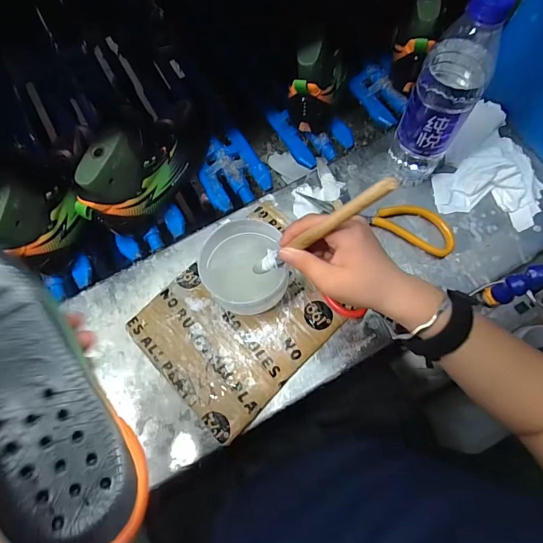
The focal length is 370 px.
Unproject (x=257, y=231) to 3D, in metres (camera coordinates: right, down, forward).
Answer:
(-0.016, -0.044, 0.408)

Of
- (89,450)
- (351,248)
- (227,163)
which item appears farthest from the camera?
(227,163)

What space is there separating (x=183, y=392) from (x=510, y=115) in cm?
56.6

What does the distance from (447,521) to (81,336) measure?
0.820 feet

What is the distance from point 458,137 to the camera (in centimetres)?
52.6

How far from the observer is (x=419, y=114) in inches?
15.92

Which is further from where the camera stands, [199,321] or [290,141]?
[290,141]

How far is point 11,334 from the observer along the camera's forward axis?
0.805 feet

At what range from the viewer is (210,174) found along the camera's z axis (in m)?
0.549

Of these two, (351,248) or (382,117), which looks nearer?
(351,248)

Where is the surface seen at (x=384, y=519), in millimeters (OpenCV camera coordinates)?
(66, 145, 222)

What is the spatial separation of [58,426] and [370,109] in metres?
0.584

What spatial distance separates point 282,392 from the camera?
419 mm

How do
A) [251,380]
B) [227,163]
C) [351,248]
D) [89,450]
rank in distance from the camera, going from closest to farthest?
1. [89,450]
2. [351,248]
3. [251,380]
4. [227,163]

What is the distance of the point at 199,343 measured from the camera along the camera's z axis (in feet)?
1.399

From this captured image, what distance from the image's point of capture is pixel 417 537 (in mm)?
202

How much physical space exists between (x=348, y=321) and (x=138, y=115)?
1.203ft

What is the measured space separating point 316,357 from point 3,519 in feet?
1.010

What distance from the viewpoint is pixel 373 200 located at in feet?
0.813

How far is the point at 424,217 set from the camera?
47.7cm

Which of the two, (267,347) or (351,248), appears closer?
(351,248)

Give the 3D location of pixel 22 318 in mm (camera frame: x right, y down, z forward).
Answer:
(-169, 32, 253)

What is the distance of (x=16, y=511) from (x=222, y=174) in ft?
1.480
